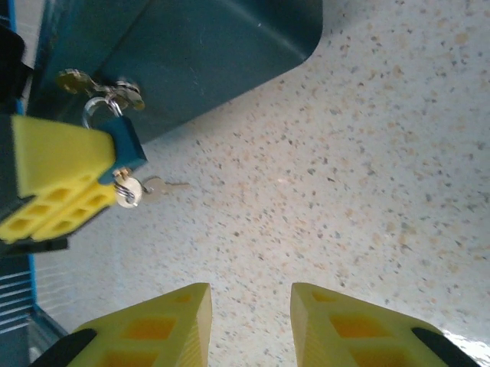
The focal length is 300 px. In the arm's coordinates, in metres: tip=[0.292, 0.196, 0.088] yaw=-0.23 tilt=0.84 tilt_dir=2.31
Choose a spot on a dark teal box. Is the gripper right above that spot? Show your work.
Dark teal box: pixel (199, 53)
Spot straight below the gripper: (354, 252)
Gap right in the image ≈ -0.027 m
Gap up in the image ≈ 0.085 m
Image right, in the arm's axes = (cos(yaw), sin(yaw)) = (cos(-0.23), sin(-0.23)) = (0.974, -0.228)
Image up, in the arm's axes = (-sin(yaw), cos(yaw)) = (0.228, 0.974)
Move = gap right * image right + gap up * image up = -0.027 * (0.974, -0.228) + 0.085 * (0.228, 0.974) = (-0.007, 0.089) m
Target = tip + move = (0.292, 0.196) + (-0.007, 0.089) = (0.285, 0.285) m
Length of the move = sqrt((-0.007)^2 + 0.089^2) = 0.089 m
Lined up (within 0.02 m)? 0.089 >= 0.02, so no
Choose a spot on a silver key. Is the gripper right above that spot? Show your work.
Silver key: pixel (128, 191)
Spot straight below the gripper: (354, 252)
Gap right in the image ≈ -0.070 m
Gap up in the image ≈ 0.033 m
Image right, in the arm's axes = (cos(yaw), sin(yaw)) = (cos(-0.23), sin(-0.23)) = (0.974, -0.228)
Image up, in the arm's axes = (-sin(yaw), cos(yaw)) = (0.228, 0.974)
Move = gap right * image right + gap up * image up = -0.070 * (0.974, -0.228) + 0.033 * (0.228, 0.974) = (-0.061, 0.048) m
Target = tip + move = (0.292, 0.196) + (-0.061, 0.048) = (0.231, 0.244) m
Length of the move = sqrt((-0.061)^2 + 0.048^2) = 0.078 m
Lined up (within 0.02 m)? 0.078 >= 0.02, so no
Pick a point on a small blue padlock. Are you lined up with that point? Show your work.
Small blue padlock: pixel (123, 145)
Spot straight below the gripper: (354, 252)
Gap right in the image ≈ -0.069 m
Gap up in the image ≈ 0.054 m
Image right, in the arm's axes = (cos(yaw), sin(yaw)) = (cos(-0.23), sin(-0.23)) = (0.974, -0.228)
Image up, in the arm's axes = (-sin(yaw), cos(yaw)) = (0.228, 0.974)
Move = gap right * image right + gap up * image up = -0.069 * (0.974, -0.228) + 0.054 * (0.228, 0.974) = (-0.055, 0.068) m
Target = tip + move = (0.292, 0.196) + (-0.055, 0.068) = (0.237, 0.264) m
Length of the move = sqrt((-0.055)^2 + 0.068^2) = 0.087 m
Lined up (within 0.02 m)? 0.087 >= 0.02, so no
